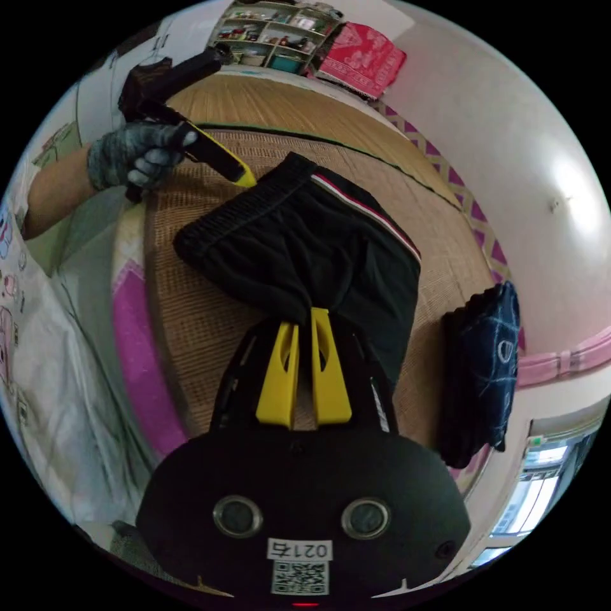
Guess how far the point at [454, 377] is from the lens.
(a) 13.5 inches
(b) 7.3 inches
a
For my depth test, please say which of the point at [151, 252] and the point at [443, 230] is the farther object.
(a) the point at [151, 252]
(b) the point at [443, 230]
b
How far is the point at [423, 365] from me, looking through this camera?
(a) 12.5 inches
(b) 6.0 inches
a
